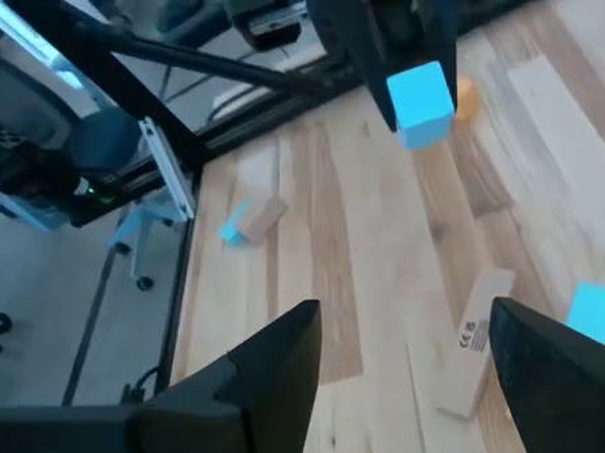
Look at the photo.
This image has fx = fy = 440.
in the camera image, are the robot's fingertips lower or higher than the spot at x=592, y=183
Lower.

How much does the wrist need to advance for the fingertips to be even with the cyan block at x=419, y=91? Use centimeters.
Roughly 15 centimeters.

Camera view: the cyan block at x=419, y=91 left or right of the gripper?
Right.

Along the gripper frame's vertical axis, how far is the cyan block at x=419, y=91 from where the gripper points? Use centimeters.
5 centimeters up.

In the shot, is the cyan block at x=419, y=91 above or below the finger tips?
Above.

